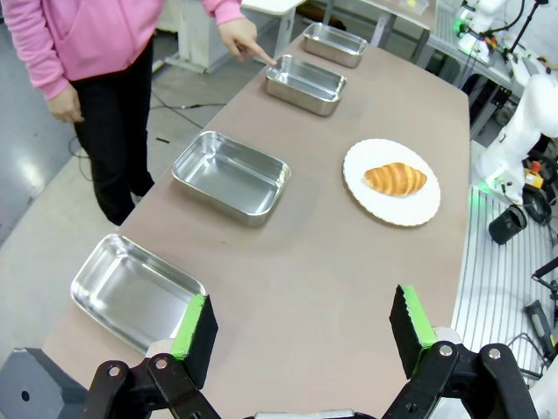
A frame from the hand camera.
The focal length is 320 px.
<question>Quick check: how far is the bread at 395,179 from pixel 236,141?</question>
<answer>31.5 centimeters</answer>
<question>I'd like the distance from the camera to the bread at 395,179.</question>
<answer>60.0 centimeters</answer>
<question>Checking: how far is pixel 366,335 from my camera right now?</question>
<answer>46.7 centimeters</answer>
<question>What distance separates pixel 311,210 from the camera?</question>
<answer>57.9 centimeters</answer>
<question>For this image, determine the depth of pixel 495,91.</question>
<answer>138.2 centimeters</answer>
